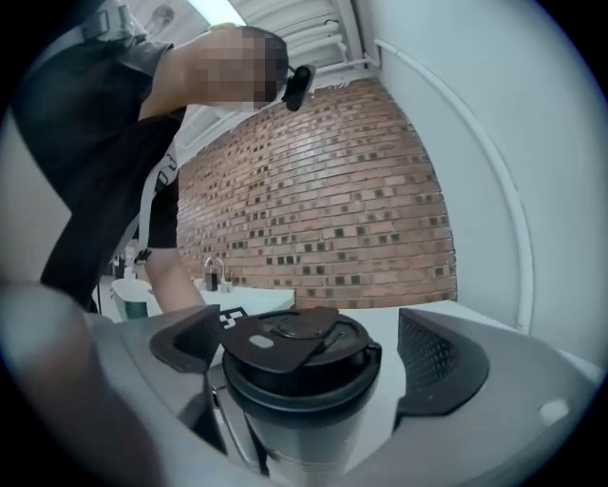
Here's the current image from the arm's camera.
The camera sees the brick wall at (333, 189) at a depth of 75.6 centimetres.
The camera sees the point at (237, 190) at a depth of 102.2 centimetres.
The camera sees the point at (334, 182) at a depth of 76.0 centimetres.
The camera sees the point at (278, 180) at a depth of 89.2 centimetres.
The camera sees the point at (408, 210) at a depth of 61.5 centimetres.
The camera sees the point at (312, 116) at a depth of 88.5 centimetres.
